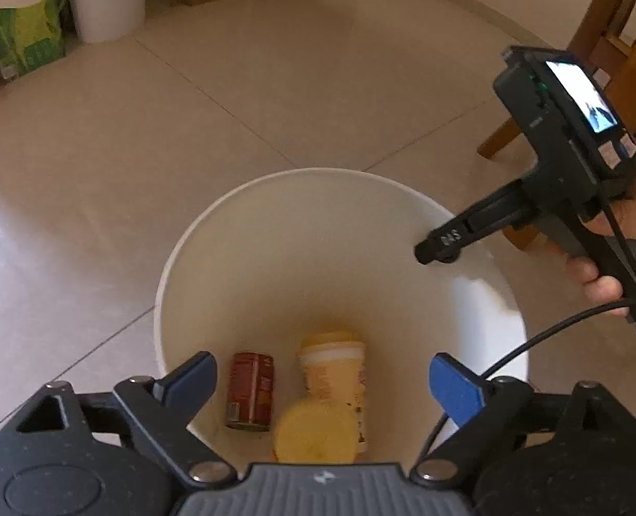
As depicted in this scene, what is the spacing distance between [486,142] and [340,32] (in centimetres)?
48.3

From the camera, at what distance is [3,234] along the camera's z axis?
18.68 inches

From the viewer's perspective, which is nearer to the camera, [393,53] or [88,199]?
[88,199]

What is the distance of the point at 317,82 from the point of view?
0.72 meters

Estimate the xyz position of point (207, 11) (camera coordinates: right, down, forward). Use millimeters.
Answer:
(-314, -686, 873)

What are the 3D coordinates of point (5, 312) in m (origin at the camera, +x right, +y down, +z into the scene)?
(-0.458, 0.078, 0.415)

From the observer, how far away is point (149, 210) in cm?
52.7

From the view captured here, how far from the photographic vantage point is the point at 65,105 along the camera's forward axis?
2.079 ft

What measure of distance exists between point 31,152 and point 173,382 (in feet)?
2.40

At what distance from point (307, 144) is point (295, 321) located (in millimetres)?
358

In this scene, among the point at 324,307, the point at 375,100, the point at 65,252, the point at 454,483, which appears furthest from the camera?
the point at 375,100

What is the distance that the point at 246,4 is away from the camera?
35.69 inches

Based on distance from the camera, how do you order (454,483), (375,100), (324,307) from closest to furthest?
(454,483) → (324,307) → (375,100)

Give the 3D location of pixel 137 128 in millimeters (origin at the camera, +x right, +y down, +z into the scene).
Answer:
(-327, -233, 611)

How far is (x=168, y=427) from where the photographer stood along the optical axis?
0.238 ft

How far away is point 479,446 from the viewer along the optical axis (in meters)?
0.07

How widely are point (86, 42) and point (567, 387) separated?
131.4cm

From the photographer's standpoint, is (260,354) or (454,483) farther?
(260,354)

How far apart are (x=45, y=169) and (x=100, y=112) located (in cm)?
16.2

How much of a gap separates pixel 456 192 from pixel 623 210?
46.2 cm

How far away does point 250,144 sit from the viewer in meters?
0.61

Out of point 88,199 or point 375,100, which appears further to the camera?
point 375,100

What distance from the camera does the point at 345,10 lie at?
94.0 centimetres
